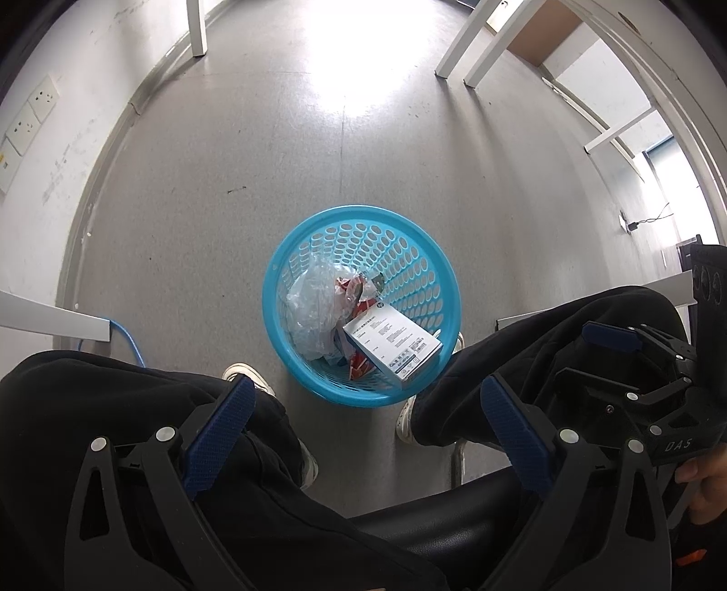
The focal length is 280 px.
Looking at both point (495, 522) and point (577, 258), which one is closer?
point (495, 522)

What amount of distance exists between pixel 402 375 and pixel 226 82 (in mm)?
968

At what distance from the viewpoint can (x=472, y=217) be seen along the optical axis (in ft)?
2.373

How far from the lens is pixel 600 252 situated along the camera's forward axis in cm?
94.0

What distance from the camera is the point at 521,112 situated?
3.233 ft

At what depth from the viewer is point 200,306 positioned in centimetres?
49.6

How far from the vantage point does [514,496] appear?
0.179m

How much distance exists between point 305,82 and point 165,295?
750 millimetres

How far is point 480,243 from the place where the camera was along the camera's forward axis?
2.340 ft

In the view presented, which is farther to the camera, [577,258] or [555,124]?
[555,124]

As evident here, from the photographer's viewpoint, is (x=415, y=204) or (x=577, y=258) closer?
(x=415, y=204)

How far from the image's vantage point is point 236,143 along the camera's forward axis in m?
0.579

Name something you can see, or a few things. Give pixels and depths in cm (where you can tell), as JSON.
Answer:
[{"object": "perforated wall", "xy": [411, 277], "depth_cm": 45.0}, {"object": "blue cable", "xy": [130, 339]}, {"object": "grey speckled floor", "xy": [205, 191], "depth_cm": 53.8}, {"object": "black chair seat", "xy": [432, 523], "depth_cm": 17.0}, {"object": "crumpled clear plastic bag", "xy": [314, 314]}]

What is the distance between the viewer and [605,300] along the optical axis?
0.214 meters

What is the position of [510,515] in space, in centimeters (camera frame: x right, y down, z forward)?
(12.4, 18.4, 16.5)

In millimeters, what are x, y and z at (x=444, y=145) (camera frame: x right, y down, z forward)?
(244, -491, 757)

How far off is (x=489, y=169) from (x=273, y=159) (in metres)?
0.672

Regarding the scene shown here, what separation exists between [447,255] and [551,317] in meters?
0.396
